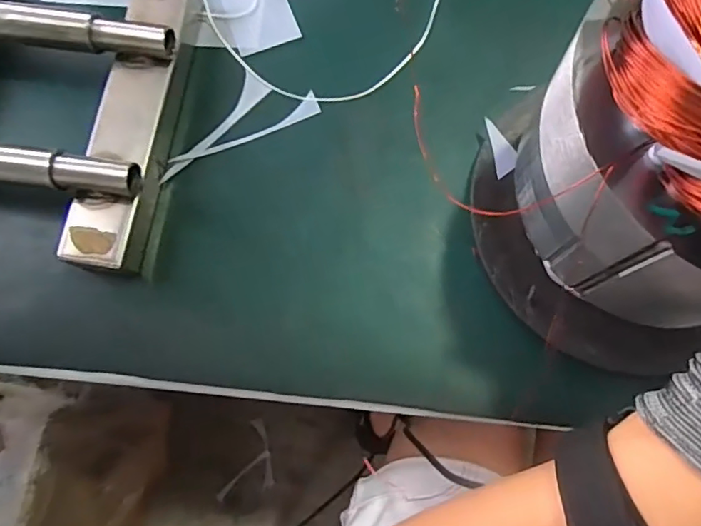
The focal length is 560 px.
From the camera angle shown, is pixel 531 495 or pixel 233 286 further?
pixel 233 286

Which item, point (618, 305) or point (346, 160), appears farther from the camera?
point (346, 160)

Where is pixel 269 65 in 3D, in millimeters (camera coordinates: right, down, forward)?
(-55, -136, 383)

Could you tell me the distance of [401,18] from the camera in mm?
385

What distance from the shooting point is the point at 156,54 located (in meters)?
0.347

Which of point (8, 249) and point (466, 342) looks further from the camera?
point (8, 249)

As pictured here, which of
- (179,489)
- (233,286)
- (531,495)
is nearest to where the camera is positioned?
(531,495)

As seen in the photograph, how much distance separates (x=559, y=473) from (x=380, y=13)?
12.54 inches

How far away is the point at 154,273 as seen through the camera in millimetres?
357

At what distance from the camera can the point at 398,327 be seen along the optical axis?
1.151 ft

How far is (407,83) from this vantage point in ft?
1.229

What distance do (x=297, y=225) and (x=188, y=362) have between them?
0.351 ft

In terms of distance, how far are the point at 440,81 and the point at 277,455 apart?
0.796 m

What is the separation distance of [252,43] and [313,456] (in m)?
0.752

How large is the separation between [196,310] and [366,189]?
13.1 cm

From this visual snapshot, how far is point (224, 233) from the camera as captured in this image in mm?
360

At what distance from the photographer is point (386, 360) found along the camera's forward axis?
0.347 m

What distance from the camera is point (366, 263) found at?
361mm

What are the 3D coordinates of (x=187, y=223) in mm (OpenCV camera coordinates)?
(-102, -25, 360)

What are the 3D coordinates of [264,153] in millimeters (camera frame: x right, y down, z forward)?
(-55, -73, 370)

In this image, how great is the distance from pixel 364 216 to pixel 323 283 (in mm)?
51

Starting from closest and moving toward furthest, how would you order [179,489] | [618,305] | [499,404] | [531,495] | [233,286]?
[531,495] < [618,305] < [499,404] < [233,286] < [179,489]

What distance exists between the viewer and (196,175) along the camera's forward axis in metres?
0.366
